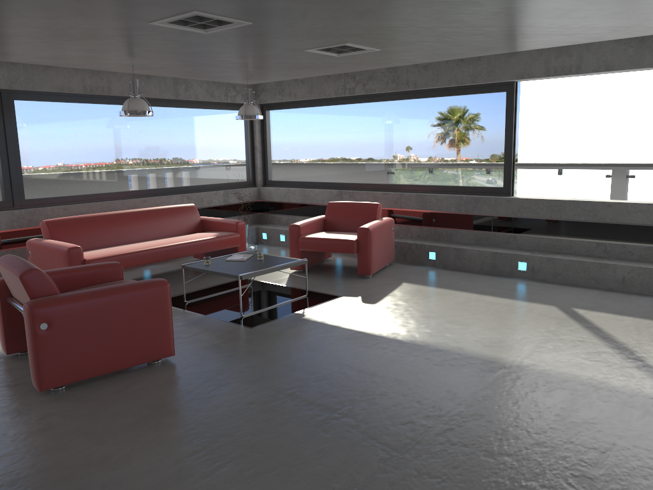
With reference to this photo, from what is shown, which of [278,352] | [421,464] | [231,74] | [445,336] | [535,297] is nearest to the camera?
[421,464]

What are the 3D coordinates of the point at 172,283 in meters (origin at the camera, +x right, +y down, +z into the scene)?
(-1.96, 0.49, 7.21)

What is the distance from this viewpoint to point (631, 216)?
6574 mm

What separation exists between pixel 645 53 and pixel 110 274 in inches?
239

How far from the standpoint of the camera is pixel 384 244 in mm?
7602

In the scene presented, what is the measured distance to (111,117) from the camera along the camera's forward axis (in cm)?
822

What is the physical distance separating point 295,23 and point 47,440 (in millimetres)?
3420

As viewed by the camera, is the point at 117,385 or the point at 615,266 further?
the point at 615,266

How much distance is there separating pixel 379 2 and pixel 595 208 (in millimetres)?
4286

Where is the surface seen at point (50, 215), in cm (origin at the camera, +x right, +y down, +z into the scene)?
(-367, -39, 752)

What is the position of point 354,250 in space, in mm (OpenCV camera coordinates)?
(352, 69, 7167)

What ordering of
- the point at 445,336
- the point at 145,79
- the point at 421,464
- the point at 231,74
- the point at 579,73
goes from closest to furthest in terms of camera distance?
the point at 421,464
the point at 445,336
the point at 579,73
the point at 231,74
the point at 145,79

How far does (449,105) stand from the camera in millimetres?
8000

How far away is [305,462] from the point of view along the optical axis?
120 inches

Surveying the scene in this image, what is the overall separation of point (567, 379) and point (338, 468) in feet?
6.48

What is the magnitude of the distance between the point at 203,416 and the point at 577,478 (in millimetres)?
2187

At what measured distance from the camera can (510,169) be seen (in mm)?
7510

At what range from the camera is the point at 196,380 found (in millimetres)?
4171

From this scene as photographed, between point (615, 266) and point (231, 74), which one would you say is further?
point (231, 74)

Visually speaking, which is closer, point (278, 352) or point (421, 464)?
point (421, 464)

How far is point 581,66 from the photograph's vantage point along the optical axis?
263 inches

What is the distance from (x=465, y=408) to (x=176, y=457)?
180 centimetres

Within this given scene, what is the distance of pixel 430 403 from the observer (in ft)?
12.2
